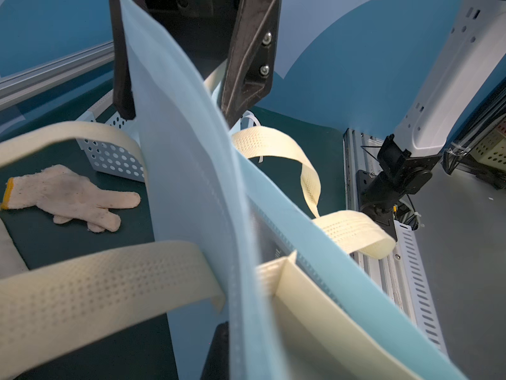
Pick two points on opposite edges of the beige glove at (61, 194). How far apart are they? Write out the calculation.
Real span ≈ 17.3 cm
Edge pixels: (8, 181), (115, 208)
Span in pixels = √((115 − 8)² + (208 − 181)²) = 110 px
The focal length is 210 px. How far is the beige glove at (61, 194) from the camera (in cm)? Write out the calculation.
Depth = focal length × real span ÷ span in pixels = 210 × 17.3 ÷ 110 = 33.0 cm
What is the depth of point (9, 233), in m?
0.305
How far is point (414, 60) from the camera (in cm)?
54.0
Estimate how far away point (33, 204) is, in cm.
32.9
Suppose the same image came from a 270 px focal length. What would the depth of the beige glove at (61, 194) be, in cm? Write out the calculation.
Depth = focal length × real span ÷ span in pixels = 270 × 17.3 ÷ 110 = 42.5 cm
